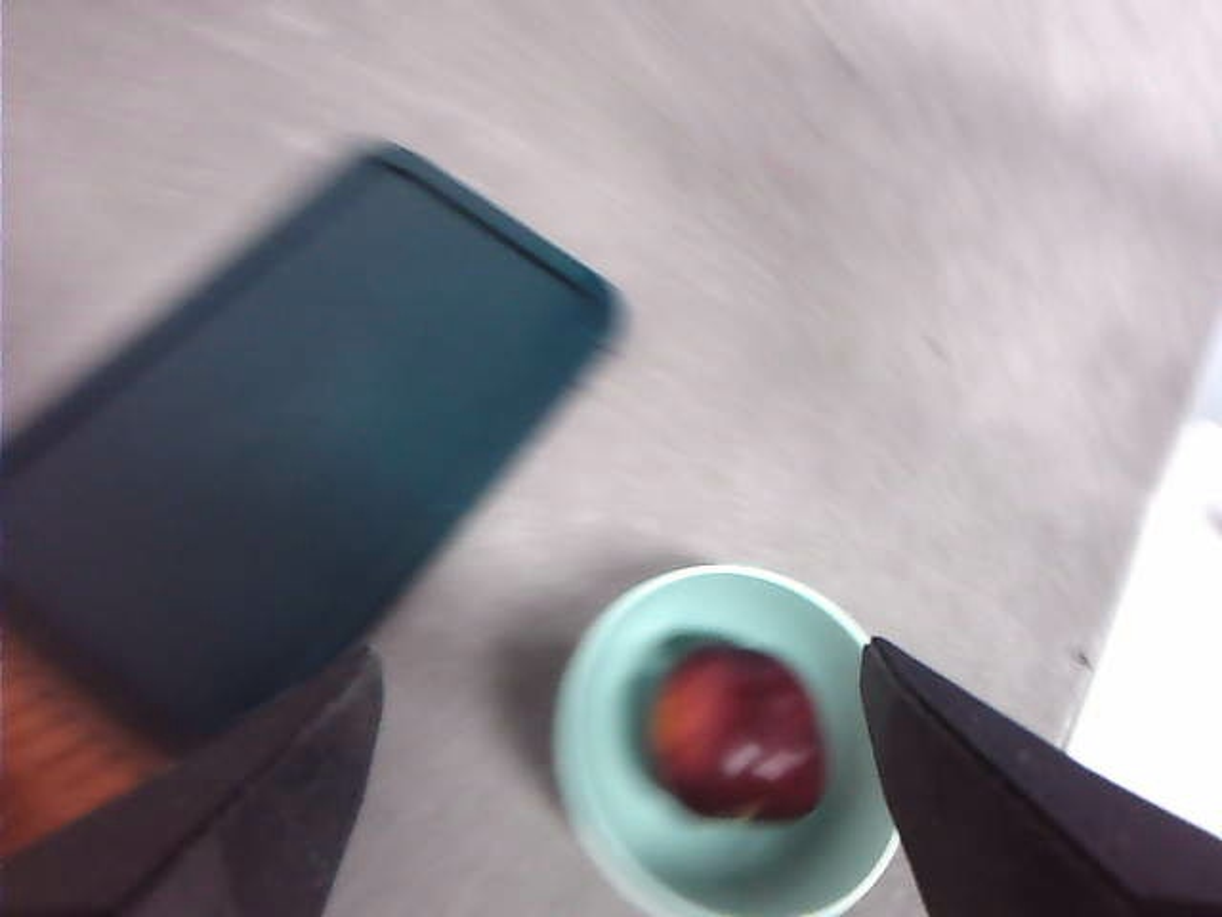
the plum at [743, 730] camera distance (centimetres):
29.8
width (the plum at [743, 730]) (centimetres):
6.2
